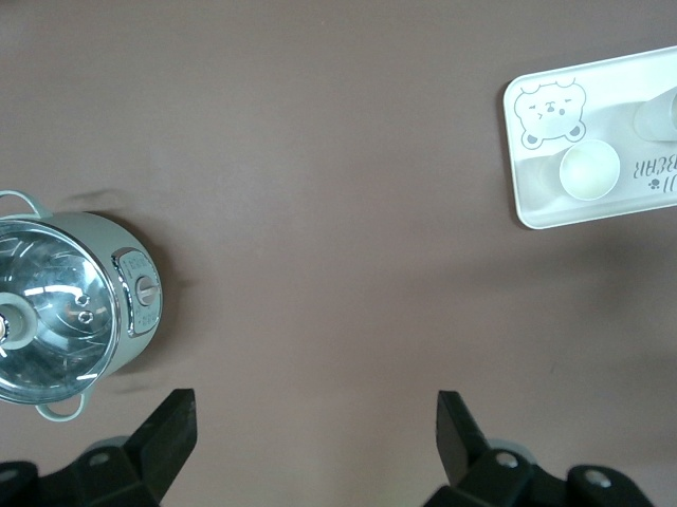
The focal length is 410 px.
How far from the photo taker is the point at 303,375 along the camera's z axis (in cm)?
65.7

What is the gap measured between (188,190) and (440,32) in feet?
1.427

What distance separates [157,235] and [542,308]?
60.7 centimetres

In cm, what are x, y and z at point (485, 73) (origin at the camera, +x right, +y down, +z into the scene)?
(20.6, -26.6, 58.7)

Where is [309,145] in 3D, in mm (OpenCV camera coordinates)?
(-48, -167, 607)

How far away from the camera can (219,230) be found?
24.73 inches

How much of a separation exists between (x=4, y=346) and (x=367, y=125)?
1.847 feet

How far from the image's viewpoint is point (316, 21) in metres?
0.583

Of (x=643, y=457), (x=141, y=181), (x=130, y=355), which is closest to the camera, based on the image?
(x=130, y=355)

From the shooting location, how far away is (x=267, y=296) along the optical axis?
64.1 centimetres

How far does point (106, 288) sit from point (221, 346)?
8.13 inches

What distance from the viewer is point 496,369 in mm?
647

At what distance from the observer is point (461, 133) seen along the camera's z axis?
59.9cm

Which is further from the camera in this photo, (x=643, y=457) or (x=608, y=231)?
(x=643, y=457)

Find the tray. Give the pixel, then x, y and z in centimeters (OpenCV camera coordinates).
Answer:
(592, 214), at (37.4, -6.4, 60.6)

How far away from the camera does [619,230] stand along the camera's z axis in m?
0.614

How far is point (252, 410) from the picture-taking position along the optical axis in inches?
26.30

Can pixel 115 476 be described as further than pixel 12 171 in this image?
No
